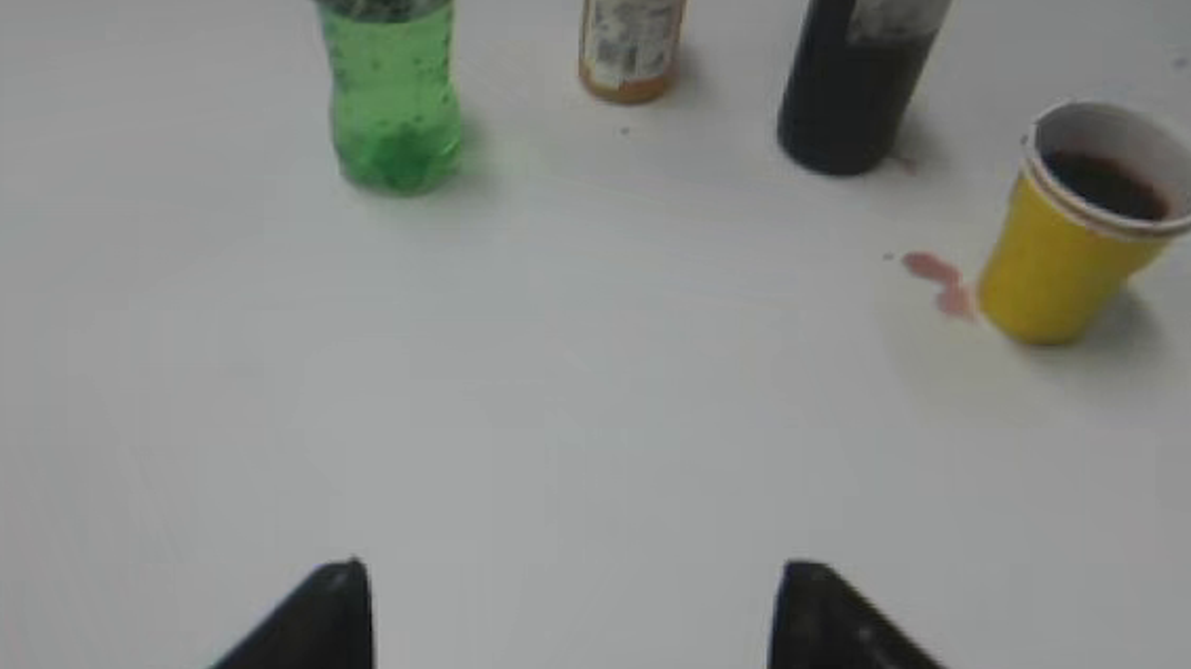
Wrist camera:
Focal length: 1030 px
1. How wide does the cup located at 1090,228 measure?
6.0 centimetres
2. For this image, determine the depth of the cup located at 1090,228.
38.5 centimetres
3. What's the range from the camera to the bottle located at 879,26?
43.8 centimetres
